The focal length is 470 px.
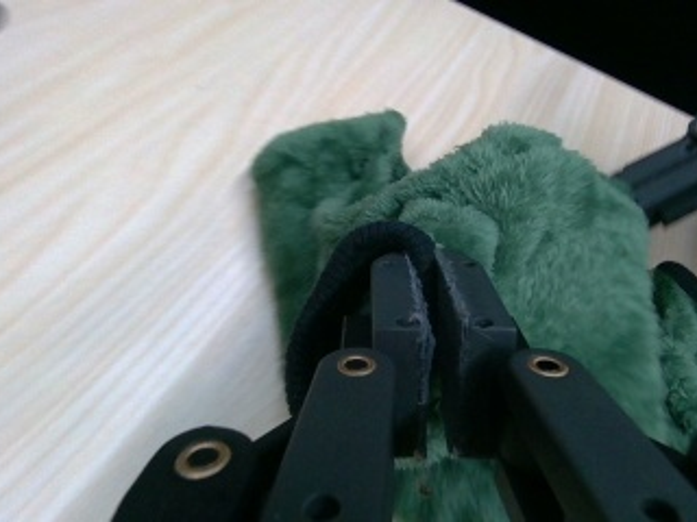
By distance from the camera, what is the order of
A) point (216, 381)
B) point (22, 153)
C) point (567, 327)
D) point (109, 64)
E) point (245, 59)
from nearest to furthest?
point (567, 327), point (216, 381), point (22, 153), point (109, 64), point (245, 59)

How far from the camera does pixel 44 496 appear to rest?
0.494 ft

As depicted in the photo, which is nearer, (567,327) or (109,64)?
(567,327)

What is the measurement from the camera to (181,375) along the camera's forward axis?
0.580ft

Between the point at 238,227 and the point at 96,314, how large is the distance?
66 mm

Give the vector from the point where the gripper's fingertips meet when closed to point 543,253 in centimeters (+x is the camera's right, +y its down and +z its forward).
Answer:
(3.4, -1.0, 0.8)

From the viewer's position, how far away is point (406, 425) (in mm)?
76

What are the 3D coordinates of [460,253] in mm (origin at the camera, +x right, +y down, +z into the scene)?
(27, -2, 111)

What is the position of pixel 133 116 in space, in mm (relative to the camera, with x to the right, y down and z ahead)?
(-107, -73, 244)

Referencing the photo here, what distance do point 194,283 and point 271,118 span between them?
10.8cm

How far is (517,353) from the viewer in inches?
2.83

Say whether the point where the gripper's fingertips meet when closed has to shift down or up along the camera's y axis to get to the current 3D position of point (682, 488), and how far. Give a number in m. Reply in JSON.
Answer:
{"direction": "down", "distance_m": 0.016}

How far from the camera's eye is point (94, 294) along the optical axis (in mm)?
189

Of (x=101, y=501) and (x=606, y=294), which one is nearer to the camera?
(x=606, y=294)

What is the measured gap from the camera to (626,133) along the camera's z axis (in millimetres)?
307

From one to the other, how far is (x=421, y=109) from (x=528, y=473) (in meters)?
0.251

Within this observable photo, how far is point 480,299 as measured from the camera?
84mm

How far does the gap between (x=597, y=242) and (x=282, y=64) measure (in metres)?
0.226

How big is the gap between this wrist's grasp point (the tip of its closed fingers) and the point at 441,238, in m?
0.020

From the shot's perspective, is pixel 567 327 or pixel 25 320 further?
pixel 25 320

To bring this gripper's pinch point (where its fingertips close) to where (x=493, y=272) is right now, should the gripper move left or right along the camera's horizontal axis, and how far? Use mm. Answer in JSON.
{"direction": "right", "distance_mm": 20}

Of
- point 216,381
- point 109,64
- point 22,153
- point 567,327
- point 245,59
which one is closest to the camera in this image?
point 567,327

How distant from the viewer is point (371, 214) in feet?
0.503

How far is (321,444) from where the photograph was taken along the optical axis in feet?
0.183

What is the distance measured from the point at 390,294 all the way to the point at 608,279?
6.4 cm

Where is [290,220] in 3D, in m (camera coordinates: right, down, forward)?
(-0.024, -0.017, 0.207)

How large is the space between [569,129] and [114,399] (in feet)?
0.960
